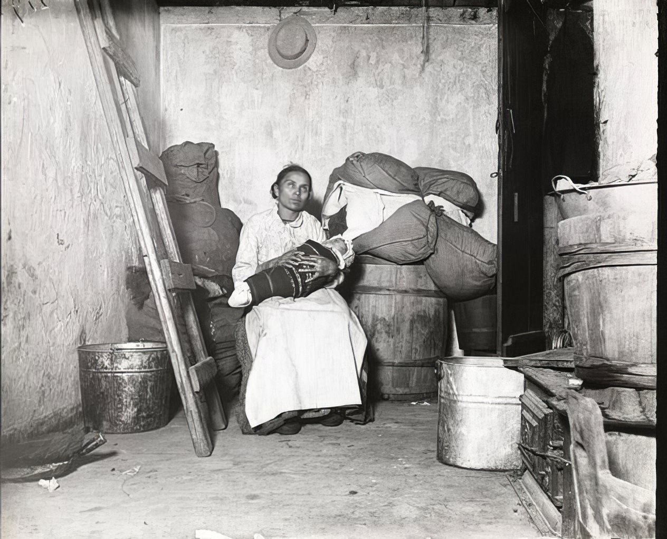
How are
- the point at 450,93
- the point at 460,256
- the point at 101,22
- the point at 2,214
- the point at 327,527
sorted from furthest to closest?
1. the point at 450,93
2. the point at 460,256
3. the point at 101,22
4. the point at 2,214
5. the point at 327,527

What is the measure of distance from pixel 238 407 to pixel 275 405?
31cm

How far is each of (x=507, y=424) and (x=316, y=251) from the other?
63.9 inches

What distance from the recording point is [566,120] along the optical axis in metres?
4.71

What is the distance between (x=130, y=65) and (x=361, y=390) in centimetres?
234

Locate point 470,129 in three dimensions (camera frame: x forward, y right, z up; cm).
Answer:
(569, 122, 124)

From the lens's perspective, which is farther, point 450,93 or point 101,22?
point 450,93

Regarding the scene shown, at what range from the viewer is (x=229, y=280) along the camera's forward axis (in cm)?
468

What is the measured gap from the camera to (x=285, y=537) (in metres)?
2.17

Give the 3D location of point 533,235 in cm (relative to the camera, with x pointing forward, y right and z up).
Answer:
(400, 125, 21)

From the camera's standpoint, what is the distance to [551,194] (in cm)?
420

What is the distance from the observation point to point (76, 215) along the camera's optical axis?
3740mm

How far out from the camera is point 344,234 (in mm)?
4816

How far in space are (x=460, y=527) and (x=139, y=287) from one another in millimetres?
2811

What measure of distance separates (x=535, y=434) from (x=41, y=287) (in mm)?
2491

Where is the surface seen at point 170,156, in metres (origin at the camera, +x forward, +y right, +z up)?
(5.02, -1.27, 0.88)

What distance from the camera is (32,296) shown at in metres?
3.22

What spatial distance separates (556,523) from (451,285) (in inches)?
102

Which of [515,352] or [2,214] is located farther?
[515,352]

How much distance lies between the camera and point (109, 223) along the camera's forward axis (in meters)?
4.23

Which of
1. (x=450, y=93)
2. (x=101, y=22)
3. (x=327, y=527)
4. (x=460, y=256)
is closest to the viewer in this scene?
(x=327, y=527)

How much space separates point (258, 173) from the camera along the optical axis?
5691 mm

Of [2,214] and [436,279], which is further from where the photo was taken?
[436,279]
